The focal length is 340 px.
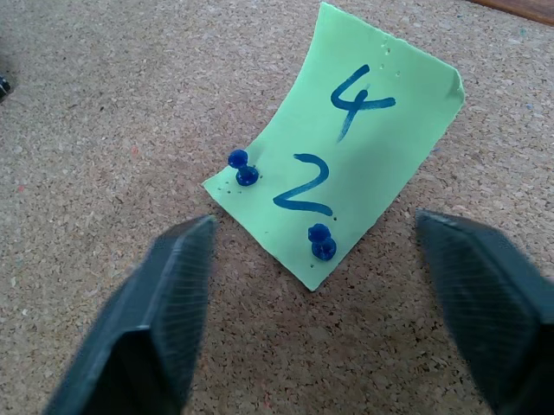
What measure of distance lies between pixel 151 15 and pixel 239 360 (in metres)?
0.166

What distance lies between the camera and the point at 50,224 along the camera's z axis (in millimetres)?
123

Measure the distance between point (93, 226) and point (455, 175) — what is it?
5.06 inches

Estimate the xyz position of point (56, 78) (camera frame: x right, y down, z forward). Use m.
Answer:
(-0.099, -0.060, 0.155)

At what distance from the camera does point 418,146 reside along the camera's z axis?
0.121 meters

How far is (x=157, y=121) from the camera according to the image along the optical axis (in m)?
0.139

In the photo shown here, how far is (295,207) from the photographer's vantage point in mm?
117

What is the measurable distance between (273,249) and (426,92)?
81 millimetres

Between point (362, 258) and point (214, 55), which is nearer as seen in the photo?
point (362, 258)

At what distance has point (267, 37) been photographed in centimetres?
15.5

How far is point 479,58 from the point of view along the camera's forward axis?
0.139 m

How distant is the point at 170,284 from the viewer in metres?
0.071

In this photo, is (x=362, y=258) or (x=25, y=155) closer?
(x=362, y=258)

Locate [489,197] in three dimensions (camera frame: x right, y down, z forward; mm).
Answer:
(73, -3, 113)

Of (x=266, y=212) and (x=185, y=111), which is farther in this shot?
(x=185, y=111)

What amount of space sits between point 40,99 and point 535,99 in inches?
8.04

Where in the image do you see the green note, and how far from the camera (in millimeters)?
(347, 173), 121 millimeters

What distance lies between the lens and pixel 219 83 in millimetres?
145
